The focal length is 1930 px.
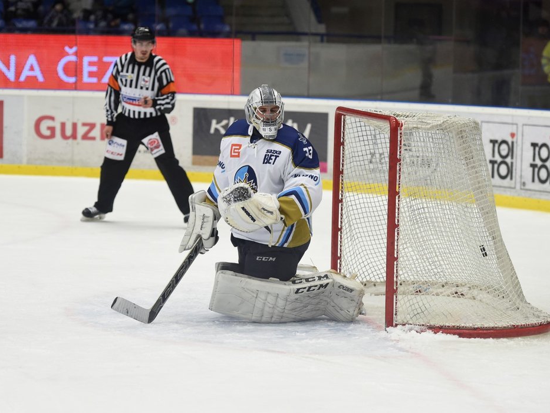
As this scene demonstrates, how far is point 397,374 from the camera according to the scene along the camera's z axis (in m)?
6.06

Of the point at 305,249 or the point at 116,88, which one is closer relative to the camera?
the point at 305,249

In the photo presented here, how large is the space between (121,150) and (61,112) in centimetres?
514

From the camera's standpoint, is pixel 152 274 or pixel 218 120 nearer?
pixel 152 274

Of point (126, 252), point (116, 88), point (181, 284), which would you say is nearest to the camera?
point (181, 284)

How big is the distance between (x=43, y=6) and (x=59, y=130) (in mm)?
1579

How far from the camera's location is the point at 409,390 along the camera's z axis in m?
5.73

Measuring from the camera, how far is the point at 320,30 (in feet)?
60.3

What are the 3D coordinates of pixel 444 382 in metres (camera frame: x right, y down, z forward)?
(0.52, 0.54, 5.92)

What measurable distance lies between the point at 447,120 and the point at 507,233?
486 centimetres

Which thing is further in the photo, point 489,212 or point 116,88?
point 116,88

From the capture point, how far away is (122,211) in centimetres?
1372

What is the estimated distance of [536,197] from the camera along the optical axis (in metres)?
14.3

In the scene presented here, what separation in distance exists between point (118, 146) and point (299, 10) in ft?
20.5

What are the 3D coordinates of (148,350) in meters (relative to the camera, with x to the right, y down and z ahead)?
(-0.42, 0.48, 6.49)

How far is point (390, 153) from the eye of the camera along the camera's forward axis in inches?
278

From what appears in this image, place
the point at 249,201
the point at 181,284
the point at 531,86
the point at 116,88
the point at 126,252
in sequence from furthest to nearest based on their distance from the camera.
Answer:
the point at 531,86 > the point at 116,88 > the point at 126,252 > the point at 181,284 > the point at 249,201

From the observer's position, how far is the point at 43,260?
9920 mm

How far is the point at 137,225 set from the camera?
41.1 feet

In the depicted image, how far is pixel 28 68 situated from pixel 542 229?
255 inches

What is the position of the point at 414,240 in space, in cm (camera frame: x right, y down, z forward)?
(56, 14, 777)

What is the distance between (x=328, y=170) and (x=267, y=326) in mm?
9431

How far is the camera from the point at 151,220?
1301 cm
